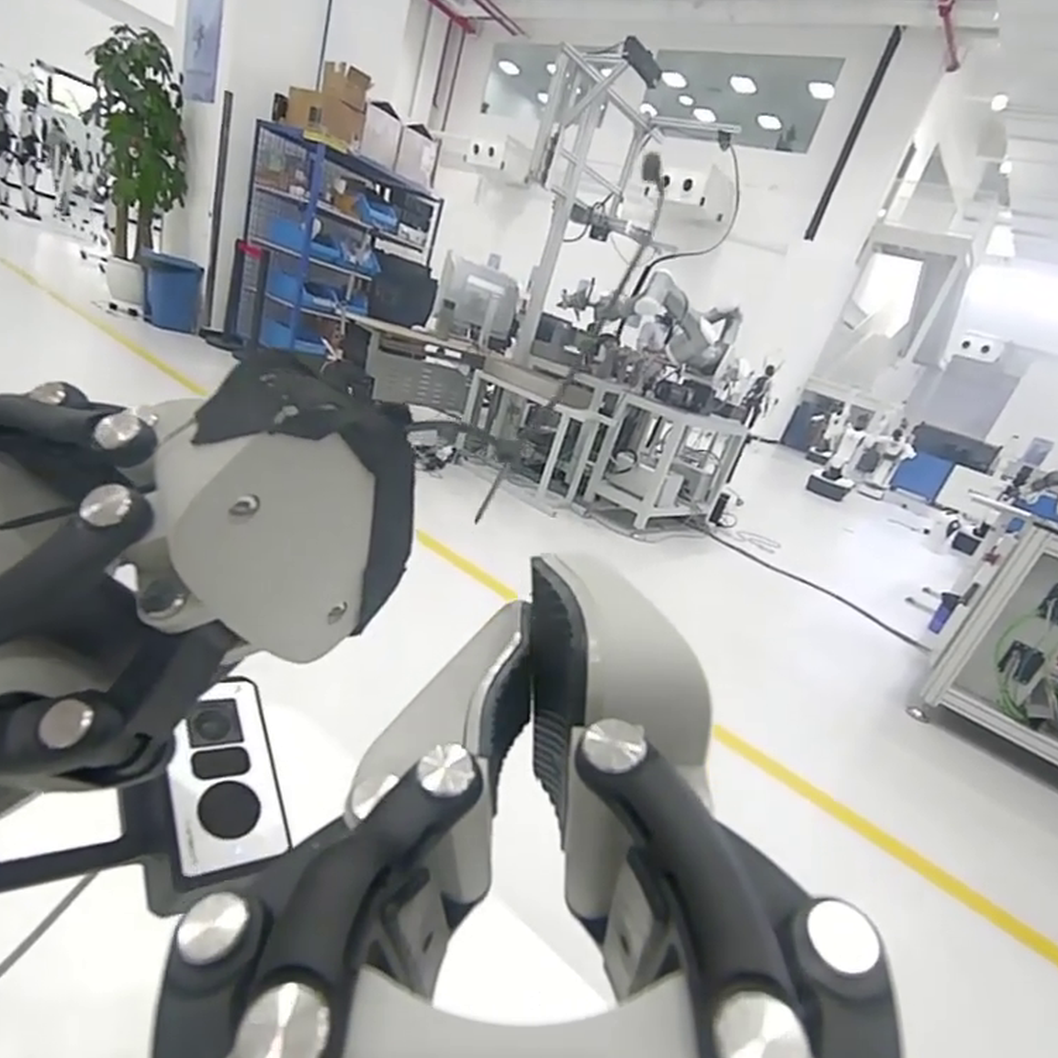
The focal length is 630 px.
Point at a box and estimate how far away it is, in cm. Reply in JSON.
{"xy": [319, 113], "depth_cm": 406.2}
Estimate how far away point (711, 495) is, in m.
4.450
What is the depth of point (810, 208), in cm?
590.2
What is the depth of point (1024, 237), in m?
5.850
